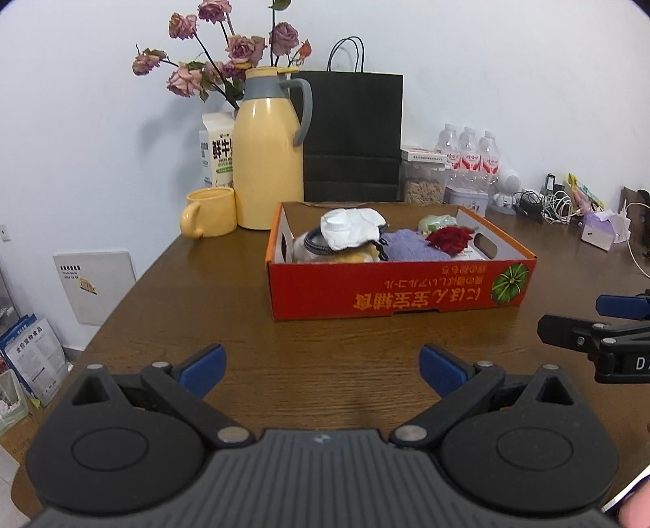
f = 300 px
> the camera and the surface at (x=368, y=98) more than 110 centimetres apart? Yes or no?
No.
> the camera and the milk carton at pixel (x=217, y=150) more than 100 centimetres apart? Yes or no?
No.
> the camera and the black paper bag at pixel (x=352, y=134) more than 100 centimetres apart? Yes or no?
No.
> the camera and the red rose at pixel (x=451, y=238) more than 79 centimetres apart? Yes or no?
No.
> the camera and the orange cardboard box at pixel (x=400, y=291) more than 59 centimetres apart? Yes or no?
No.
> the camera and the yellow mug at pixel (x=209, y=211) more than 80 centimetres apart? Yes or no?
No.
